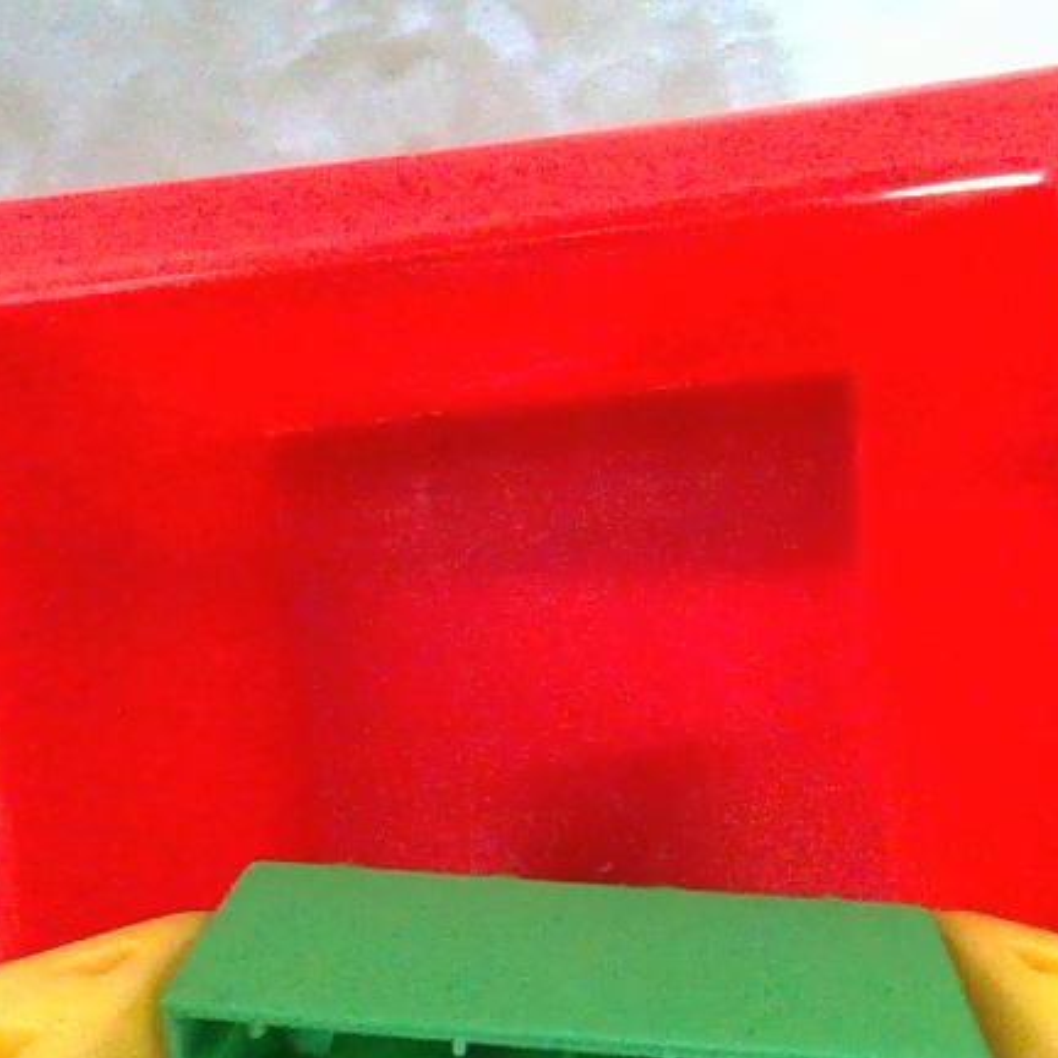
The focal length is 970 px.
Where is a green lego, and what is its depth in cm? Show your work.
Position in the image: (569, 968)
Opposite edges: (162, 1020), (975, 1020)
Size in the image = 975 - 162 = 813 px
Actual size ~ 6.1 cm
Depth = focal length * actual size / size in the image = 970 * 6.1 / 813 = 7.3 cm
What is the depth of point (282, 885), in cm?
8.0
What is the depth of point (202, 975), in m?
0.073
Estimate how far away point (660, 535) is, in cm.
16.1
